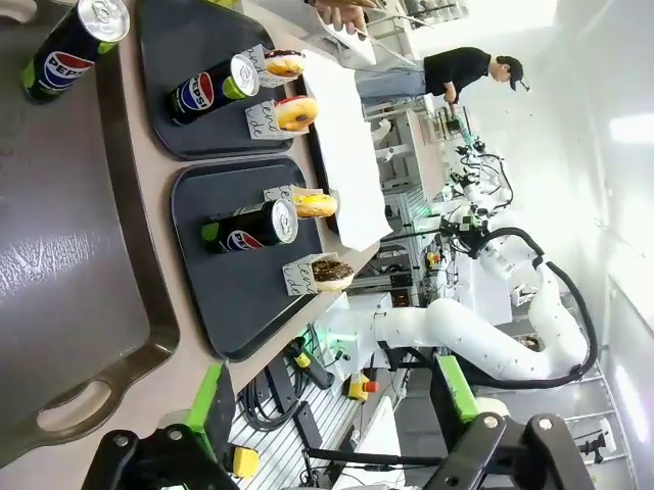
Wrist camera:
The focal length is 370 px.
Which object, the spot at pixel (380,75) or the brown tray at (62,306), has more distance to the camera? The spot at pixel (380,75)
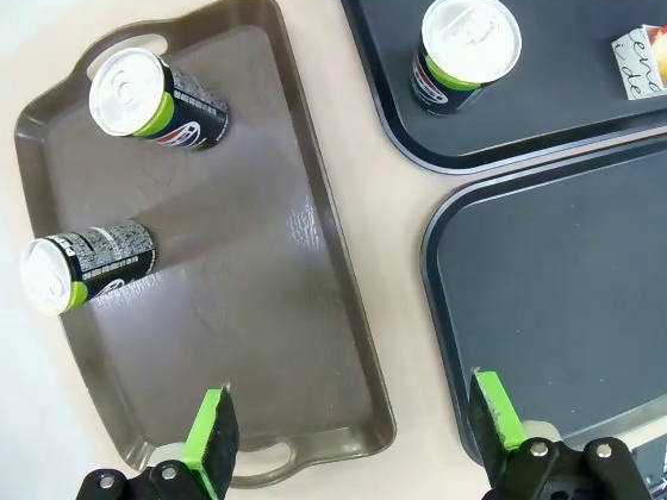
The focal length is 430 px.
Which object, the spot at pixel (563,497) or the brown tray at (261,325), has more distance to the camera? The brown tray at (261,325)
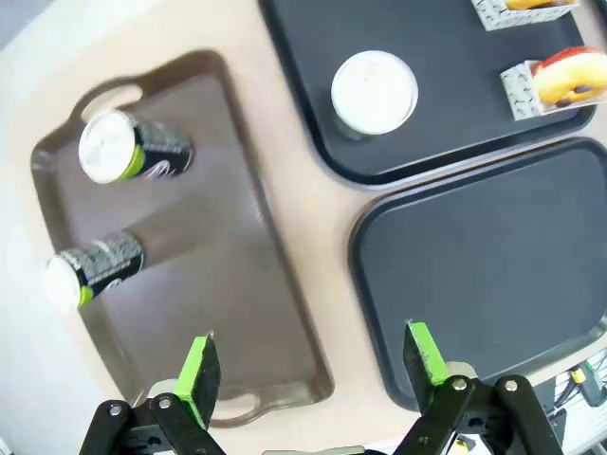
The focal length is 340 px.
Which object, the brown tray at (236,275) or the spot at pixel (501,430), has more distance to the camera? The brown tray at (236,275)
